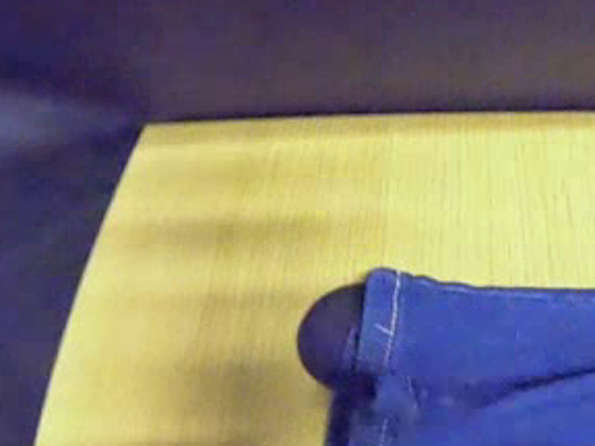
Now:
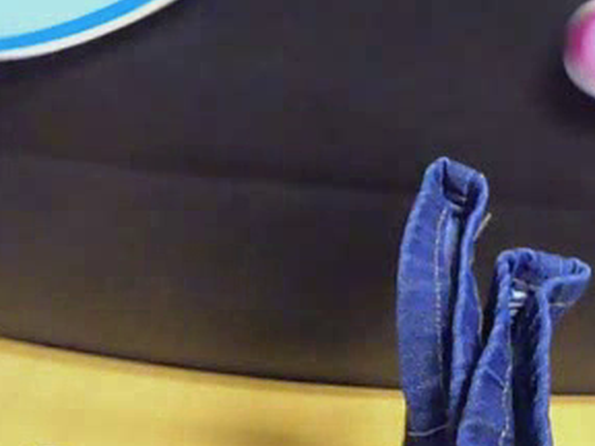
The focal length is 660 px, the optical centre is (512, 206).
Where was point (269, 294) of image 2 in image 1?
out of view
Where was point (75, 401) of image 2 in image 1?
[335, 183]
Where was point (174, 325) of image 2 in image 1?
[594, 4]
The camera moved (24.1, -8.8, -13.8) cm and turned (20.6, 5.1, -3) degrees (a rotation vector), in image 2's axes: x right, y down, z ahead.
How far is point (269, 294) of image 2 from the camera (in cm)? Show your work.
Match in image 1: out of view, so can't triangulate
Estimated depth ≈ 36.8 cm
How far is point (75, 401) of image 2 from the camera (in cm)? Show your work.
Match in image 1: (335, 183)
Lens distortion: too large to triangulate
Estimated depth ≈ 43.6 cm
